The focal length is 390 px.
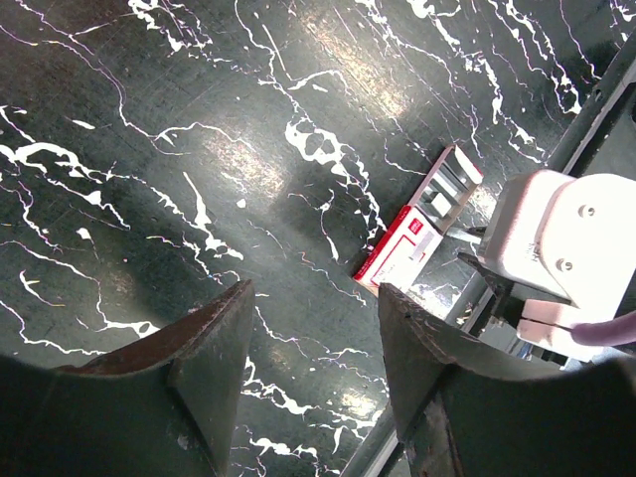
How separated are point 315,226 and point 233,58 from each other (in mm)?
117

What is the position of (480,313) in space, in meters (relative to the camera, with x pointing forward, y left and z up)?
(0.352, -0.147, -0.065)

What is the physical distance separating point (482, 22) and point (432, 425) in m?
0.31

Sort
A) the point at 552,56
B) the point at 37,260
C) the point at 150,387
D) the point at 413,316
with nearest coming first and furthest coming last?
the point at 150,387, the point at 413,316, the point at 37,260, the point at 552,56

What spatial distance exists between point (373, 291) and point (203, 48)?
7.68 inches

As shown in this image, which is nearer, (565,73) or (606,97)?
(565,73)

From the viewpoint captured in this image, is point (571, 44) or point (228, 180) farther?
point (571, 44)

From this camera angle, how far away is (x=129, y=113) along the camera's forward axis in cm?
21.5

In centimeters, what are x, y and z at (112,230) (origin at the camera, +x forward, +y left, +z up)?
(22.1, 11.9, 0.7)

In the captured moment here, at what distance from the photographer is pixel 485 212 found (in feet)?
1.07

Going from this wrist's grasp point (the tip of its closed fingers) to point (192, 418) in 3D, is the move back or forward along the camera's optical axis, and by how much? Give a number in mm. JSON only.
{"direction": "back", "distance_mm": 68}

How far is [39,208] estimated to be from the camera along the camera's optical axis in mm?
206

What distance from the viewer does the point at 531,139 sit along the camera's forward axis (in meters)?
0.33

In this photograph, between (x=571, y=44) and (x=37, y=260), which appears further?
(x=571, y=44)

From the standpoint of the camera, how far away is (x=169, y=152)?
0.741ft

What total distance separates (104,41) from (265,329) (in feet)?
0.64

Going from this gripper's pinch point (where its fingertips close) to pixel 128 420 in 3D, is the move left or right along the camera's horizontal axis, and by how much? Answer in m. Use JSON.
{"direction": "left", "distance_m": 0.025}

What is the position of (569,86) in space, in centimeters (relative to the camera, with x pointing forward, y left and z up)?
(33.9, -22.1, 13.7)

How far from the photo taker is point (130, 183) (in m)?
0.22

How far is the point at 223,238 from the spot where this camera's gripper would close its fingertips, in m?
0.12

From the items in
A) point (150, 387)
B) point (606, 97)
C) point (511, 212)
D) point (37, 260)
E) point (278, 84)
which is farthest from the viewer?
point (606, 97)

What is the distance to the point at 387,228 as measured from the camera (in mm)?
291

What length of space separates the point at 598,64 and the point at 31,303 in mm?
476

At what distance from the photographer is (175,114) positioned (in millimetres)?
224

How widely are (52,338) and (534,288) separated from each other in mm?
246

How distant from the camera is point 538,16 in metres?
0.31

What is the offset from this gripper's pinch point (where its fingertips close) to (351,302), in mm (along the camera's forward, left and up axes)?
(141, -26, -26)
